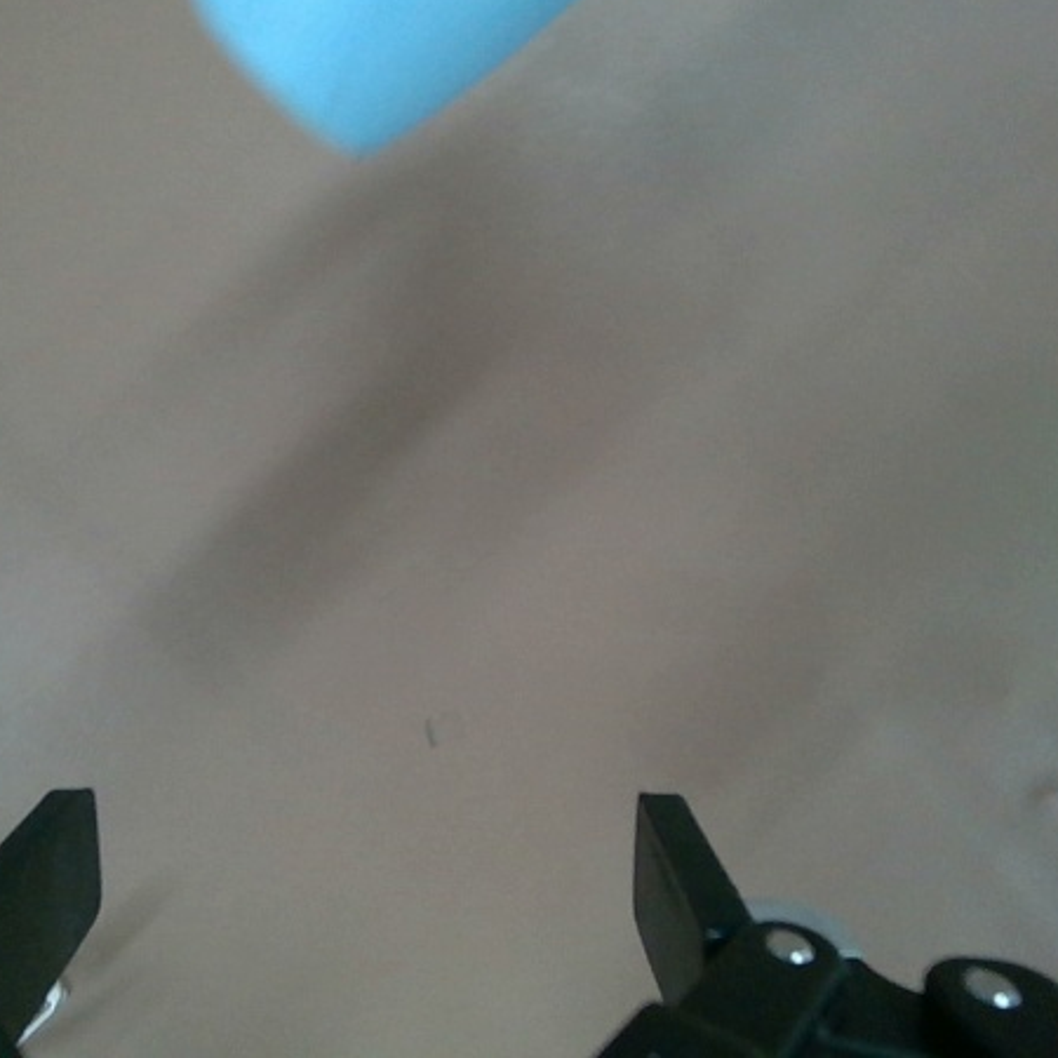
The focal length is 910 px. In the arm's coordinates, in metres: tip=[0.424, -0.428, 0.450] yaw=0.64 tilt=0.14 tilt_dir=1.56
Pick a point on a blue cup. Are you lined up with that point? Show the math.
Blue cup: pixel (360, 29)
Going straight down, the gripper lands at: (355, 611)
Error right in the image ≈ 0.005 m
Error up in the image ≈ 0.227 m
Image right, in the arm's axes = (cos(yaw), sin(yaw)) = (cos(0.64), sin(0.64)) = (0.802, 0.597)
Image up, in the arm's axes = (-sin(yaw), cos(yaw)) = (-0.597, 0.802)
Move = error right × image right + error up × image up = 0.005 × (0.802, 0.597) + 0.227 × (-0.597, 0.802) = (-0.132, 0.185) m
New position = tip + move = (0.424, -0.428) + (-0.132, 0.185) = (0.292, -0.243) m
Length of the move = √((-0.132)² + 0.185²) = 0.227 m
Lined up (within 0.02 m)? 0.227 ≥ 0.02, so no
